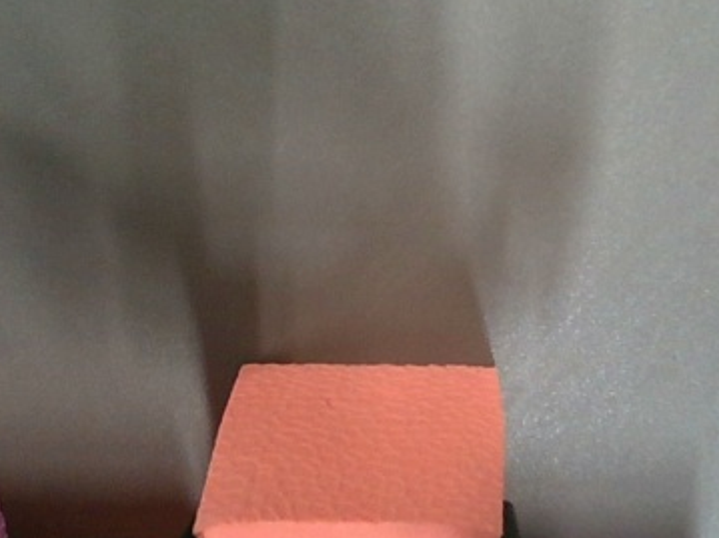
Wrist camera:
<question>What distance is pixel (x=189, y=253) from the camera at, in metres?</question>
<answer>It's roughly 0.178 m from the lens.</answer>
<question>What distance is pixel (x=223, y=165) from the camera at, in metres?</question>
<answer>It's roughly 0.170 m from the lens.</answer>
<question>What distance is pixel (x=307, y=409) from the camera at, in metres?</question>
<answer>It's roughly 0.163 m from the lens.</answer>
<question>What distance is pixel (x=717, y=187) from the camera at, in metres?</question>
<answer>It's roughly 0.162 m from the lens.</answer>
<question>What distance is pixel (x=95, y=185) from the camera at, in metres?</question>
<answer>It's roughly 0.174 m from the lens.</answer>
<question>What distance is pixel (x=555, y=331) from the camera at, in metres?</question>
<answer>It's roughly 0.177 m from the lens.</answer>
